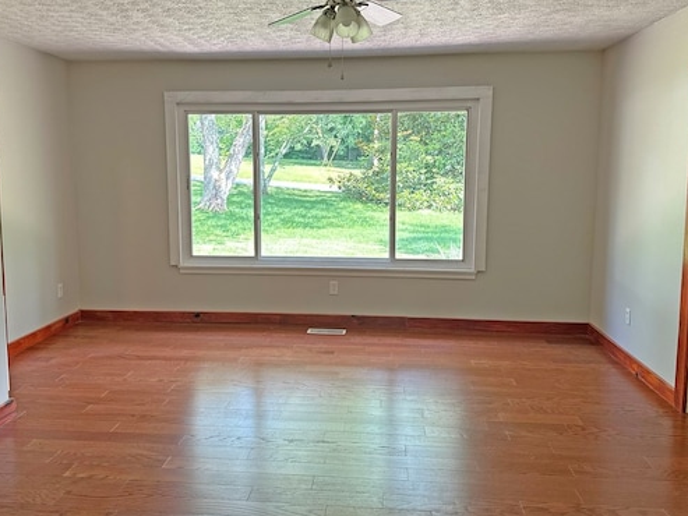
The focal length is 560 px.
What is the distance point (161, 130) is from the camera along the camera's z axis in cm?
487

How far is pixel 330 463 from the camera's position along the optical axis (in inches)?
108

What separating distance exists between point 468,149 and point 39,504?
3891 millimetres

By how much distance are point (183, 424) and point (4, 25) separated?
279cm

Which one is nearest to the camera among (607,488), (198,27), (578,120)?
(607,488)

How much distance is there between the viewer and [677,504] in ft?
8.16

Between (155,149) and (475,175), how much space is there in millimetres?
2794

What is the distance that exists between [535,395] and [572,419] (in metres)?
0.34

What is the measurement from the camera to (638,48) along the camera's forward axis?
13.0 feet

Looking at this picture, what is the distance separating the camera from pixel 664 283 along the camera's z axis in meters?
3.63

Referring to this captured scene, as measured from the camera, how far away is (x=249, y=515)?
2330 millimetres

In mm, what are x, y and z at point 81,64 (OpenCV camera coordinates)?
(-2293, -1690, 4765)

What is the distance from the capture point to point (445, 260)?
501 cm

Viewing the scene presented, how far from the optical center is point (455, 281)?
4977mm

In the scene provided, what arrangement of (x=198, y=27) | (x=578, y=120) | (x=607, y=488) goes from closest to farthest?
(x=607, y=488)
(x=198, y=27)
(x=578, y=120)

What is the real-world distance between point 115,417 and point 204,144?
2.61m

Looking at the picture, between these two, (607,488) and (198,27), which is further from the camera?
(198,27)

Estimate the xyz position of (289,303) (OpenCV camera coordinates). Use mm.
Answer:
(-496, 408, 5118)

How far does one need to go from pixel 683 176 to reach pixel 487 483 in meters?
2.16

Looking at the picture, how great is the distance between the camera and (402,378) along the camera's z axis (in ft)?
12.6

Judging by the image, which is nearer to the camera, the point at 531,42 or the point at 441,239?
the point at 531,42

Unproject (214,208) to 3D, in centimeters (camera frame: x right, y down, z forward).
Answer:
(-118, -45, 505)
